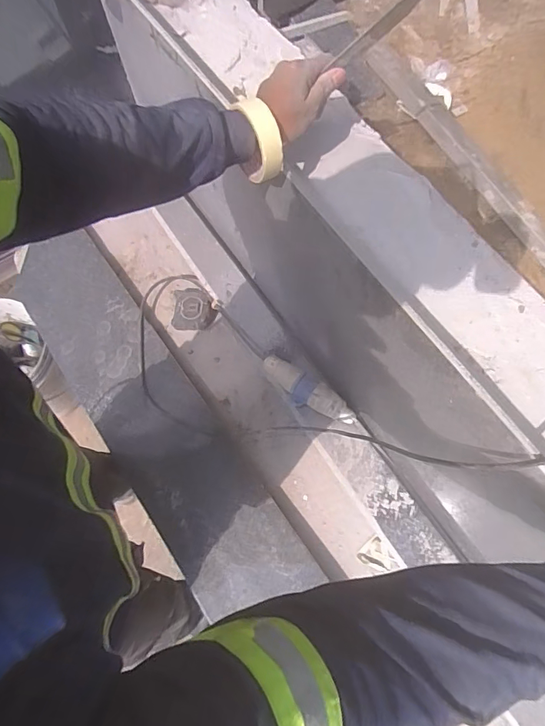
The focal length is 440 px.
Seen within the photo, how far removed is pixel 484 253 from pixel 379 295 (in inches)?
5.95

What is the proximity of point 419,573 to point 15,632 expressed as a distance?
0.277 meters

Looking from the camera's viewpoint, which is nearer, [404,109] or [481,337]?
[481,337]

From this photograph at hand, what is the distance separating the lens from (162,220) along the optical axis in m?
1.001

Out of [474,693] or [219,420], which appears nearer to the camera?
[474,693]

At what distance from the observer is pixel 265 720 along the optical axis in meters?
0.209

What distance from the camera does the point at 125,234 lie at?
104.9 centimetres

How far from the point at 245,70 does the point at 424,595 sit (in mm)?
701

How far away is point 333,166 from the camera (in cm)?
57.4

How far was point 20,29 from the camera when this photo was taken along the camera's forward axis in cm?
131.5

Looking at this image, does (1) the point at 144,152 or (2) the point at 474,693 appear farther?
(1) the point at 144,152

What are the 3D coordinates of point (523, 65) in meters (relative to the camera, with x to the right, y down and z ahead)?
(0.429, -0.510, 0.746)

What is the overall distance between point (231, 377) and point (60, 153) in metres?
0.576

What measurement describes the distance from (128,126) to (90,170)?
5.7 centimetres

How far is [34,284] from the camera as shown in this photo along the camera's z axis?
1.010m

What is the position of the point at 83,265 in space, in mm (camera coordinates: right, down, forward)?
(-436, -227, 1008)

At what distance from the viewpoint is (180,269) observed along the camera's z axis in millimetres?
1001

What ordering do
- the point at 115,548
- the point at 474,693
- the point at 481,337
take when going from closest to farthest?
the point at 474,693 < the point at 115,548 < the point at 481,337

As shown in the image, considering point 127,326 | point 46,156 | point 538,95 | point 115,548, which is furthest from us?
point 127,326

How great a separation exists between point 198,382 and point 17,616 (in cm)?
75.1

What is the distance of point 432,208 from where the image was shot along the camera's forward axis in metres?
0.547

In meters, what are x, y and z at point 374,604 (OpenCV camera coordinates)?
(0.072, 0.170, 0.306)

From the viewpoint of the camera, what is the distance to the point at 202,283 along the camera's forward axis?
3.130 ft
